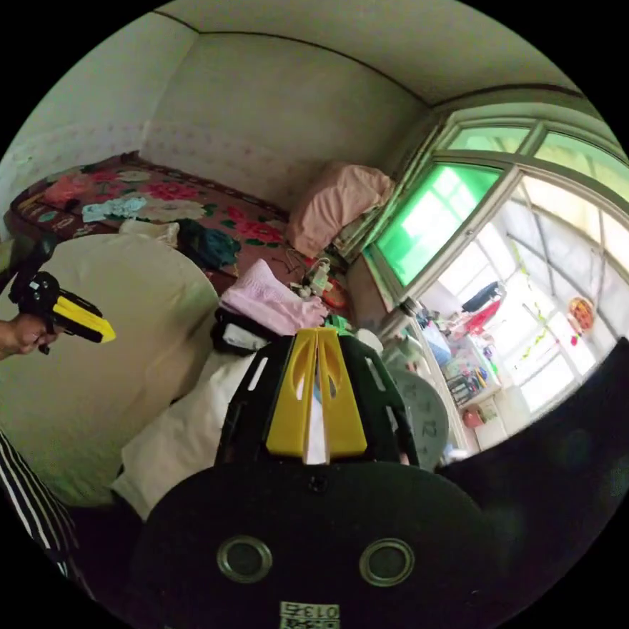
point (424, 172) depth: 135 centimeters
camera range to point (161, 317): 58 centimeters
estimated depth of point (452, 171): 122 centimeters
nearest to cam (point (225, 469)|point (309, 286)): point (225, 469)
point (487, 328) camera depth: 264 centimeters
point (424, 172) to point (452, 171) dist: 25 centimeters
point (484, 353) z distance from camera: 263 centimeters
point (161, 317) ↔ point (487, 328) distance: 403 centimeters
